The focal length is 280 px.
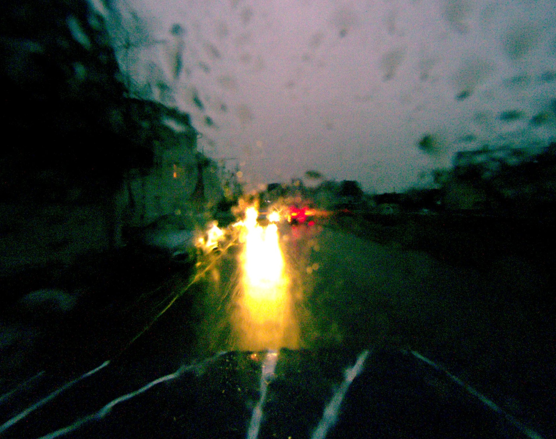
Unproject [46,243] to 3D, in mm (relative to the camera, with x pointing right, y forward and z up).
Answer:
(-5905, 6988, -607)

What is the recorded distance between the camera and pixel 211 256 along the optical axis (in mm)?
9874

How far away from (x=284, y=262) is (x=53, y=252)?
20.5 ft

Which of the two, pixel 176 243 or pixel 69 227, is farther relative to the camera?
pixel 69 227

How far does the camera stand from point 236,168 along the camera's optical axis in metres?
30.3

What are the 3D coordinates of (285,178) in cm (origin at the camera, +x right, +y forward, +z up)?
(130, 5243, 781)

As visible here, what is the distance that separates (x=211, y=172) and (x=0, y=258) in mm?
27601

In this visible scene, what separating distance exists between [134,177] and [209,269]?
1103 cm

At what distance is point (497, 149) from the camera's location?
4699cm

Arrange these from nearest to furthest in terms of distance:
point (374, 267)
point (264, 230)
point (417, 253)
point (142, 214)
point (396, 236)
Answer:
1. point (374, 267)
2. point (417, 253)
3. point (396, 236)
4. point (142, 214)
5. point (264, 230)

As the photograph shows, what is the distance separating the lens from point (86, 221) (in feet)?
28.1

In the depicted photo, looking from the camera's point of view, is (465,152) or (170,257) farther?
(465,152)

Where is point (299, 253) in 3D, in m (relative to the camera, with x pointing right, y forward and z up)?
(0.79, 10.31, -1.24)

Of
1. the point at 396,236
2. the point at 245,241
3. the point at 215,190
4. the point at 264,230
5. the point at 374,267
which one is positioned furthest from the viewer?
the point at 215,190

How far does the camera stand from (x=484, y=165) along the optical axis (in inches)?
1720

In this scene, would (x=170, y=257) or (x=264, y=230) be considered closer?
(x=170, y=257)

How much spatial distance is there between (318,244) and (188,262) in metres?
7.13

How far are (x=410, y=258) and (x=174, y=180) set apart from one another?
1691 cm

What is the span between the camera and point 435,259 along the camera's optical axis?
324 inches

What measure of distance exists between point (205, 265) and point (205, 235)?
104cm

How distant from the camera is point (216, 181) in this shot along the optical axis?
34255 millimetres

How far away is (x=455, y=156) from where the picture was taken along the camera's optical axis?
1866 inches

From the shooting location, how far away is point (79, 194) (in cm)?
822
